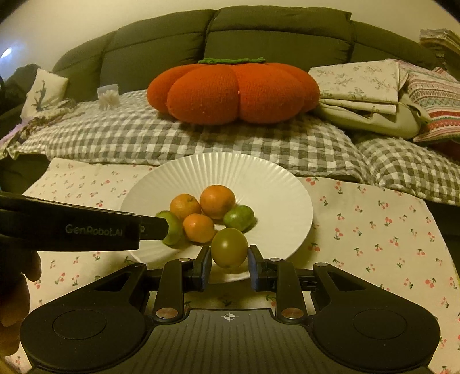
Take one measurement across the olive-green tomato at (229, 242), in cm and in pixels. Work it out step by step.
Physical span ≈ 2.8 cm
Edge pixels: (229, 227), (229, 269)
Span in pixels = 269 - 227 = 42 px
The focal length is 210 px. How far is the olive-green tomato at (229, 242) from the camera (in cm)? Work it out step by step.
Depth = focal length · physical span / span in pixels = 210 · 2.8 / 42 = 14.0 cm
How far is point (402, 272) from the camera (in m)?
0.18
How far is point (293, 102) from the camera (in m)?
0.32
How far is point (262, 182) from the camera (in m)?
0.28
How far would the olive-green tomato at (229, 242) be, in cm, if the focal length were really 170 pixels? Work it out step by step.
Depth = focal length · physical span / span in pixels = 170 · 2.8 / 42 = 11.3 cm
